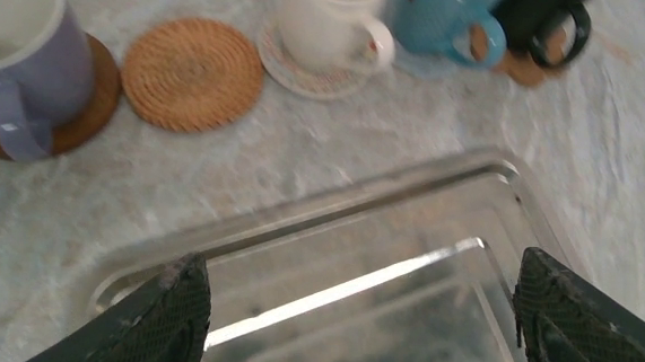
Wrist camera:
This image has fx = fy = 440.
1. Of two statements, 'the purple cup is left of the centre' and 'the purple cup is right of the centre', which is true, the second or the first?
the first
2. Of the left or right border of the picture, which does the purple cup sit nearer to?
left
